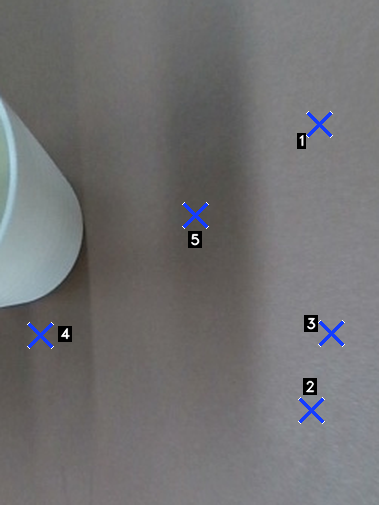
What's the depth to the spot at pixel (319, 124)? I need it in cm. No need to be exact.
22 centimetres.
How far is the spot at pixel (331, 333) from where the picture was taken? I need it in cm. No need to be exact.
21 centimetres.
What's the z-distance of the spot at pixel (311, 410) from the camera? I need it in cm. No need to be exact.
20 centimetres.
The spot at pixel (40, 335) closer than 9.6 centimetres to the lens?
No.
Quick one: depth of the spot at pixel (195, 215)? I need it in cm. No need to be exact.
22 centimetres.
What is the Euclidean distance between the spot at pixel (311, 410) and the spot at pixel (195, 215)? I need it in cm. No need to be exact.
8 centimetres.
